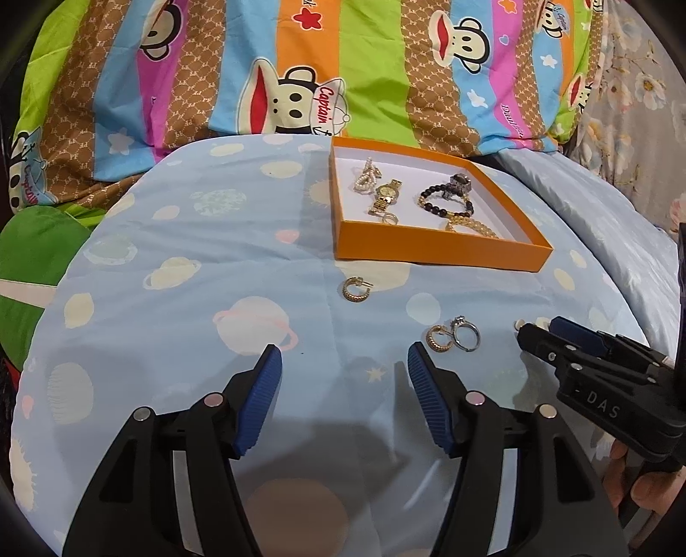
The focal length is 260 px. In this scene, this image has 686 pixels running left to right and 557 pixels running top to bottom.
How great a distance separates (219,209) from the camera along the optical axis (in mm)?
218

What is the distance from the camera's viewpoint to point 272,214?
22.1 cm

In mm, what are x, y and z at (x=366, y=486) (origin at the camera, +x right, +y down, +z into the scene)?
(11, 95, 92)

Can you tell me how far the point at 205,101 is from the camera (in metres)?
0.377

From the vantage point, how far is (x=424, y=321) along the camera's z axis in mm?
161

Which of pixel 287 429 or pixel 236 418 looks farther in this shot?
pixel 287 429

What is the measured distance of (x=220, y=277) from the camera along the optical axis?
165 millimetres

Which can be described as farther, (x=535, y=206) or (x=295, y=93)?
(x=295, y=93)

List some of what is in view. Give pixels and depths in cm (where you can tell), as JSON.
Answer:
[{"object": "silver stone ring", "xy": [465, 336]}, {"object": "orange box", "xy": [429, 249], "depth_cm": 18.7}, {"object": "gold hoop earring", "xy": [436, 339]}, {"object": "striped cartoon-monkey quilt", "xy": [300, 64], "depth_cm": 38.1}]

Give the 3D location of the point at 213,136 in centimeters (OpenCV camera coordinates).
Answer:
(-24.1, -26.4, 39.9)

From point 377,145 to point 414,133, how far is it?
0.762 feet

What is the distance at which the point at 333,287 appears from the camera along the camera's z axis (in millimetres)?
172

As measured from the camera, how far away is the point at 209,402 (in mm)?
71

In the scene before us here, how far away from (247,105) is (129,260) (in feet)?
1.252

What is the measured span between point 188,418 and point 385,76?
1.936 feet

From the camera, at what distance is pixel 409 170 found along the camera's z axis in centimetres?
32.8

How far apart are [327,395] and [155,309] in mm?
122

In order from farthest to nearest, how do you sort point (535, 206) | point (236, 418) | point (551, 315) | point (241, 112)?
point (241, 112), point (535, 206), point (551, 315), point (236, 418)
